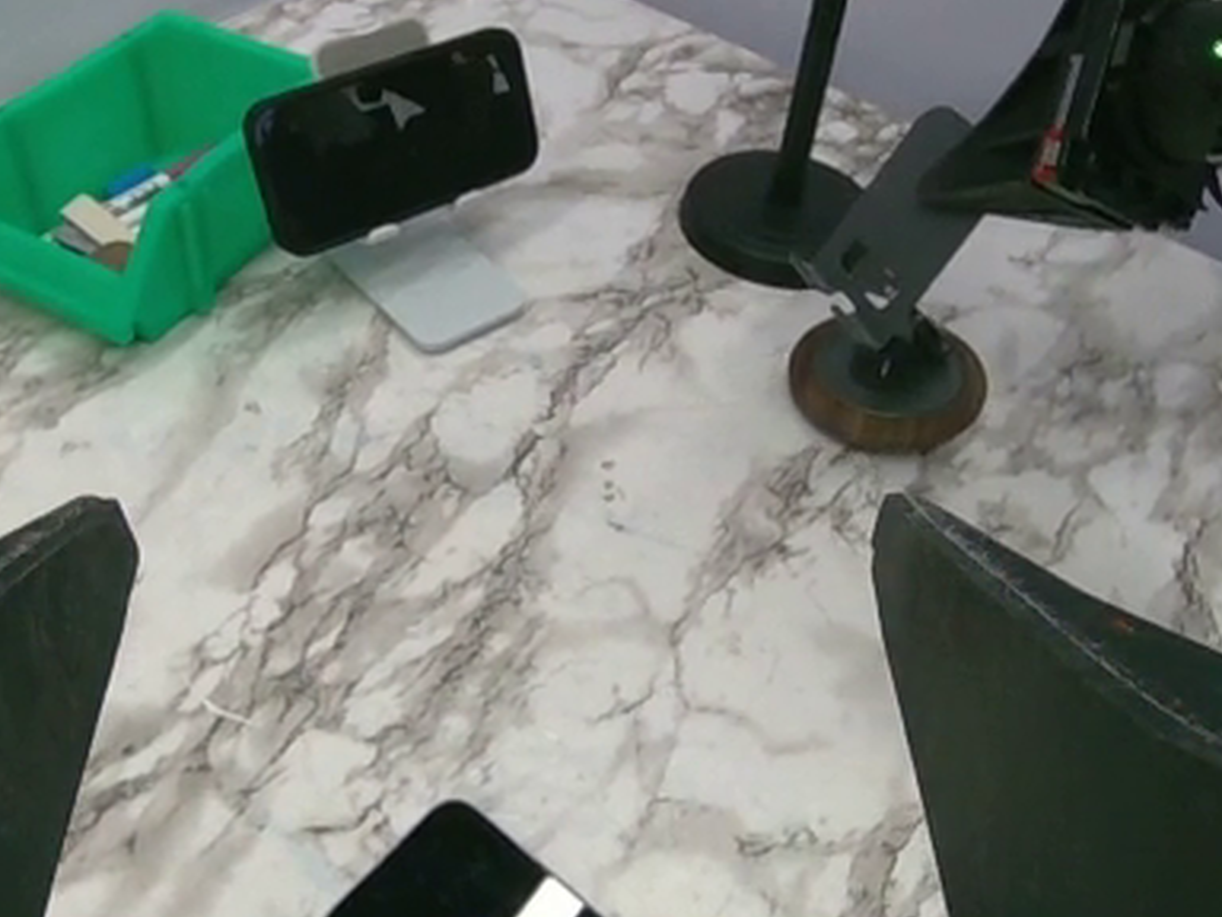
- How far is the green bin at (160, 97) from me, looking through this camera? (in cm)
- Roughly 69.2 cm.
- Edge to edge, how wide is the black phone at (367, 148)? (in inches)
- The black phone at (367, 148): about 2.9 in.
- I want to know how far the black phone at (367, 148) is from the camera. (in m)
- The camera is 0.589 m from the black phone at (367, 148).
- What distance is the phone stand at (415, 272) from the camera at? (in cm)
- 65.0 cm from the camera.
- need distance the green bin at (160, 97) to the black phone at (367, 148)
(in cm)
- Straight line: 17.3 cm.
